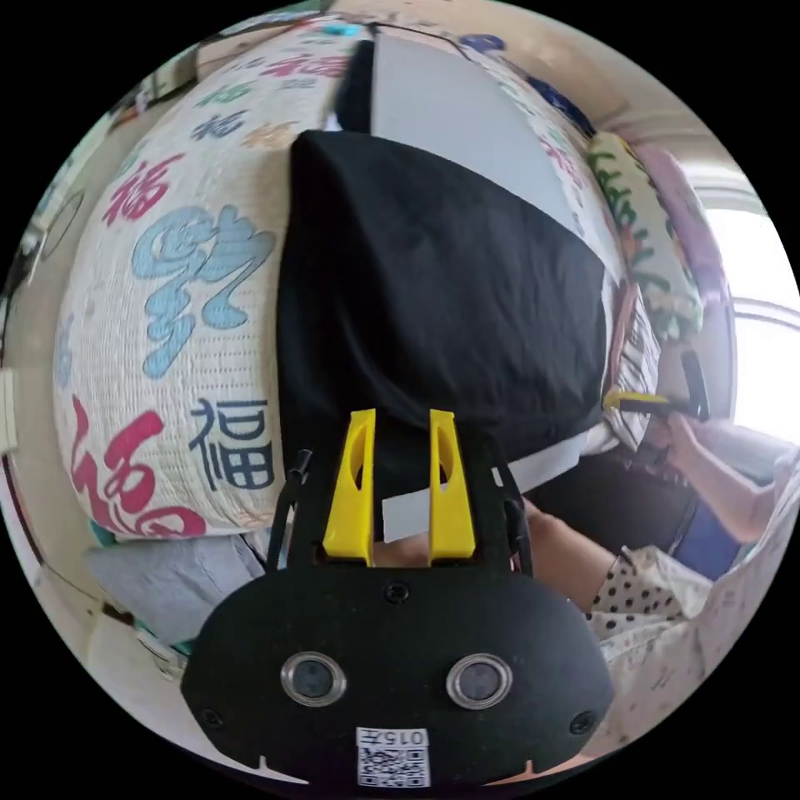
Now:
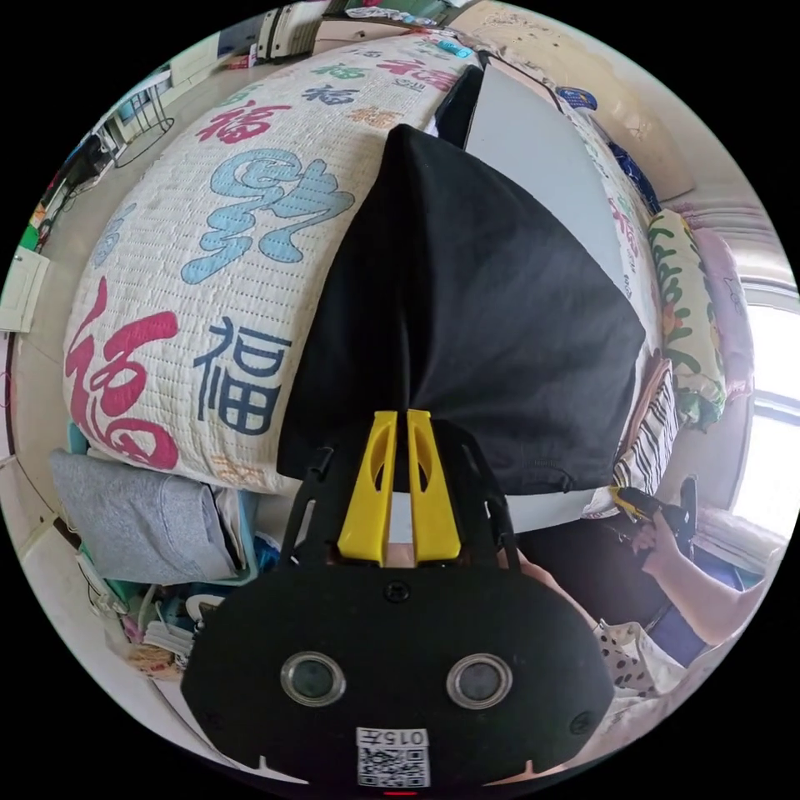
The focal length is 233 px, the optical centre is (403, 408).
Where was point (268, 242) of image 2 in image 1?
[210, 313]
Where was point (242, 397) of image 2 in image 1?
[242, 462]
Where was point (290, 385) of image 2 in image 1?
[279, 438]
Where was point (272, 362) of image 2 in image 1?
[256, 423]
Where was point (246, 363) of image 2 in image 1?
[234, 432]
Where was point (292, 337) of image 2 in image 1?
[265, 396]
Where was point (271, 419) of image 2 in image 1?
[273, 471]
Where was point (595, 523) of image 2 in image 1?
[598, 457]
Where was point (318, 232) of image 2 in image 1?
[252, 285]
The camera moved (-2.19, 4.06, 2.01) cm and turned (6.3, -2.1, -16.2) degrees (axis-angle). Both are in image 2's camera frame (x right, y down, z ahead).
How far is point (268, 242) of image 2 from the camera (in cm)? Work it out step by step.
Match in image 1: (210, 313)
Lens distortion: too large to triangulate
Estimated depth ≈ 17.8 cm
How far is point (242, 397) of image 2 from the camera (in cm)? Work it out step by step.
Match in image 1: (242, 462)
Lens distortion: too large to triangulate
Estimated depth ≈ 19.2 cm
